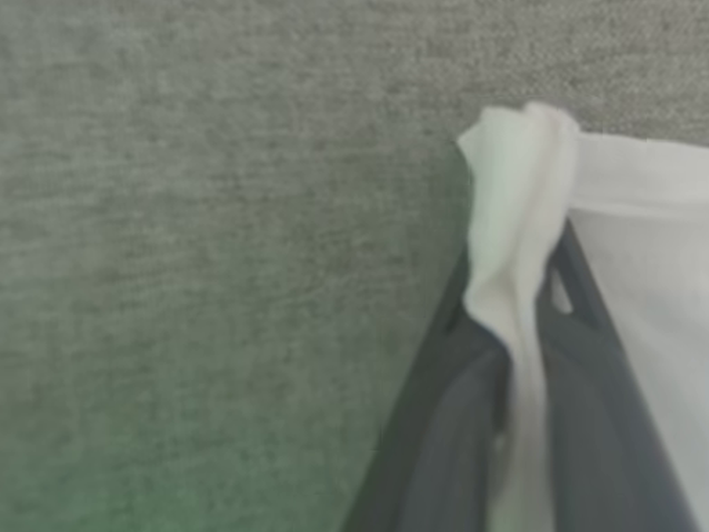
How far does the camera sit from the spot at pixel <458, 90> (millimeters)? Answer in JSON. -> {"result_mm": 93}
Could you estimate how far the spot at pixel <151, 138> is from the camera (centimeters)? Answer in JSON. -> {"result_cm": 9.7}
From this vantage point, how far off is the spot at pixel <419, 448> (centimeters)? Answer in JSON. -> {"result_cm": 6.8}
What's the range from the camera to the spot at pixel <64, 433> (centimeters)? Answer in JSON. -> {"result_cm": 10.3}
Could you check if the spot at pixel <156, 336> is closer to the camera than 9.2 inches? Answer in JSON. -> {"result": true}
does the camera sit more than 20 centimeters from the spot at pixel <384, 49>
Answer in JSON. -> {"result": false}
